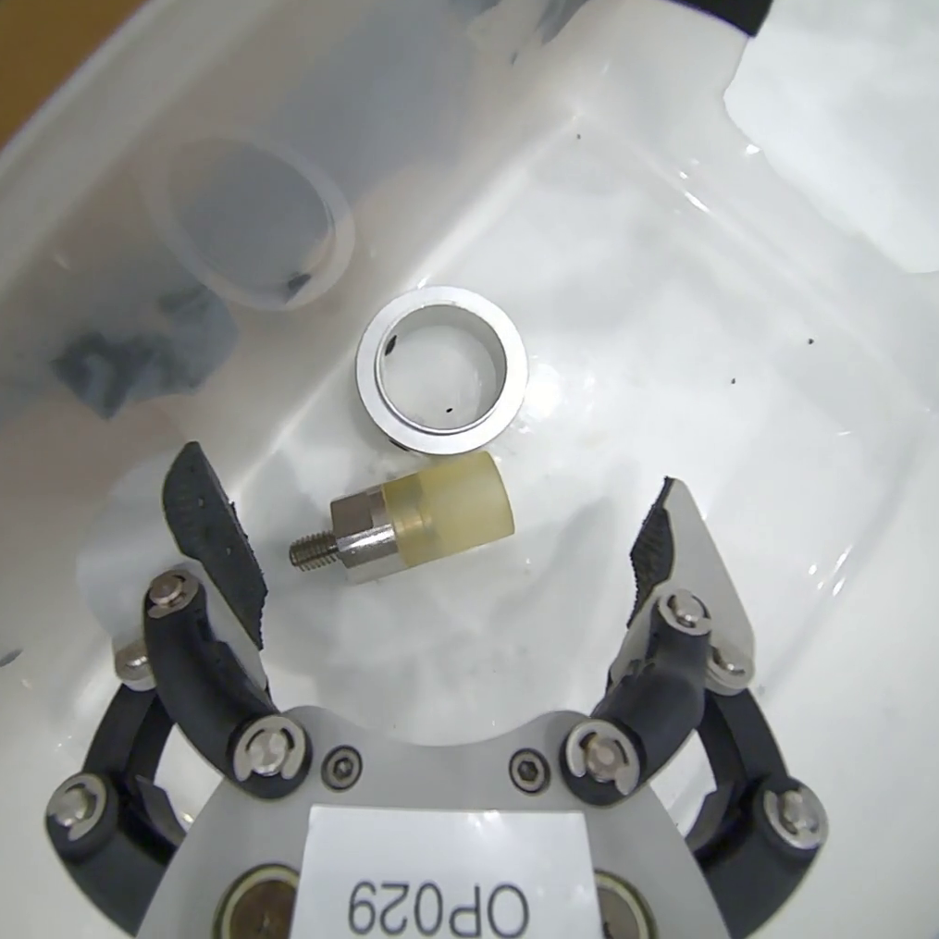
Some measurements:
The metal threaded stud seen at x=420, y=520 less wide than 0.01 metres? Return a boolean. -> False
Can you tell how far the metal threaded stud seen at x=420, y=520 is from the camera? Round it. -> Its depth is about 12 centimetres.
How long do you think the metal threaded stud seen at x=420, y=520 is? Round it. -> 7 centimetres, roughly.
